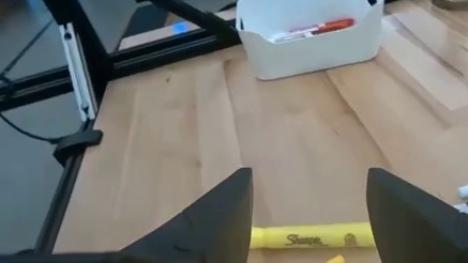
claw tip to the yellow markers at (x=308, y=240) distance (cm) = 17.9
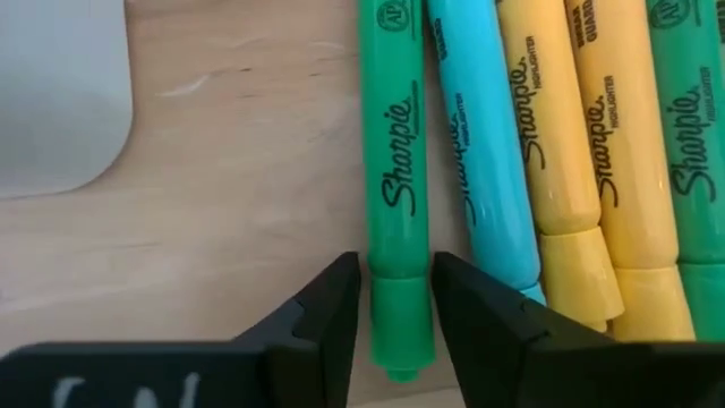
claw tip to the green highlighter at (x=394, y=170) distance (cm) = 3.3
